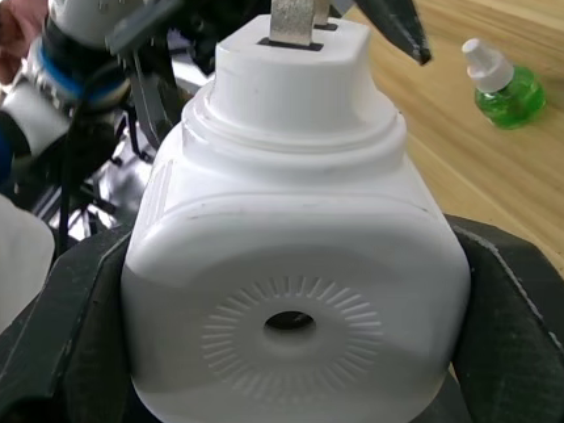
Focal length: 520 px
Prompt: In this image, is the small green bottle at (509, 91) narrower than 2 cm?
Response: No

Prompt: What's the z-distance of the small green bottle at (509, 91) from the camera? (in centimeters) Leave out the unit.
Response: 37.6

